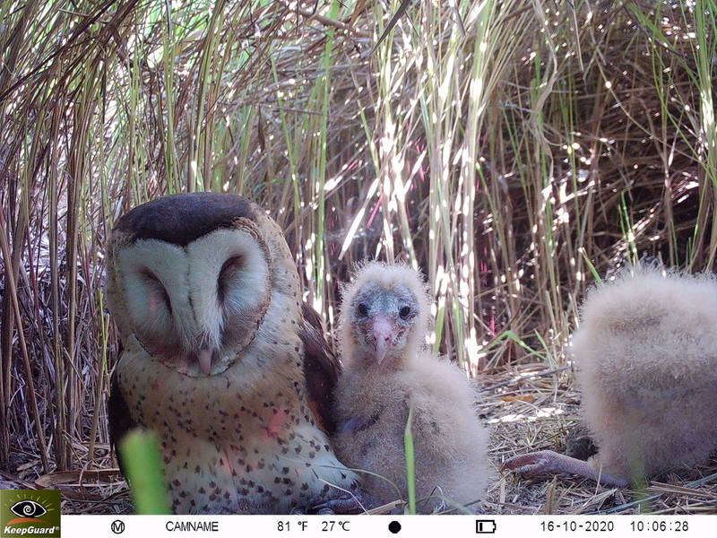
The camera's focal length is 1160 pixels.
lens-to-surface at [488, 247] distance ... 94.0 centimeters
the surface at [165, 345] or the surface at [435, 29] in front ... The surface at [165, 345]
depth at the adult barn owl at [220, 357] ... 68.4 centimeters
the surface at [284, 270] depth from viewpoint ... 72.1 centimeters
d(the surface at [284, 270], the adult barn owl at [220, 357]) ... 7.3 centimeters
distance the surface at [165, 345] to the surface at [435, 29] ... 32.4 centimeters
